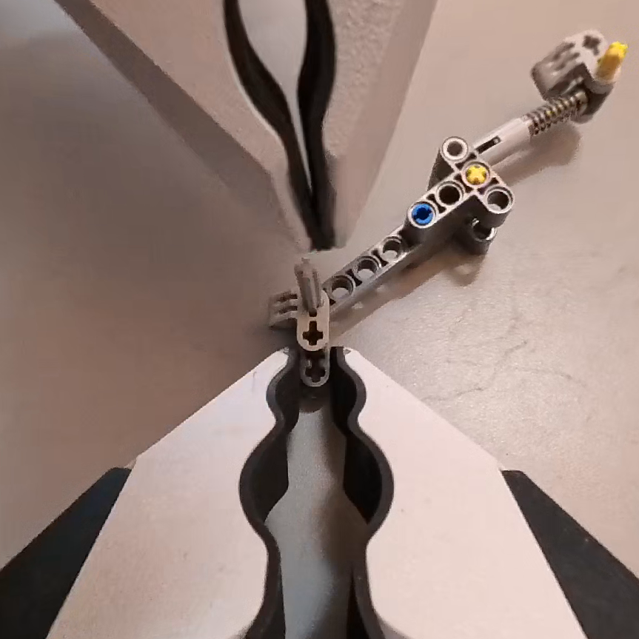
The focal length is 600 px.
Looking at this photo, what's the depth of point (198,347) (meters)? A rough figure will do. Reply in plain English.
Point (198,347) sits 0.16 meters from the camera.
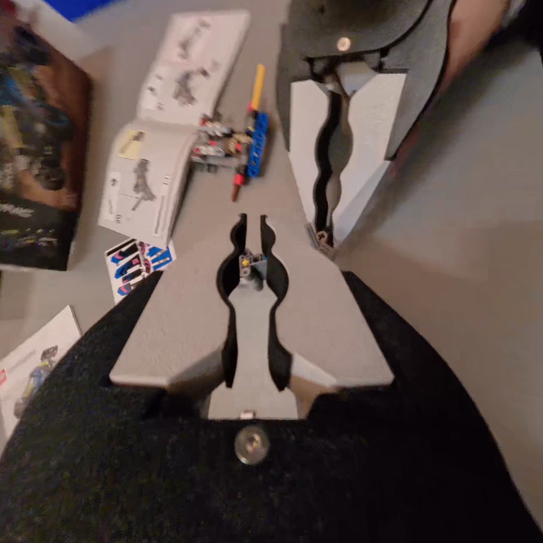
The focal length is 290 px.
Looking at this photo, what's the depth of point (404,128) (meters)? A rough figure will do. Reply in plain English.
Point (404,128) sits 0.14 meters from the camera.
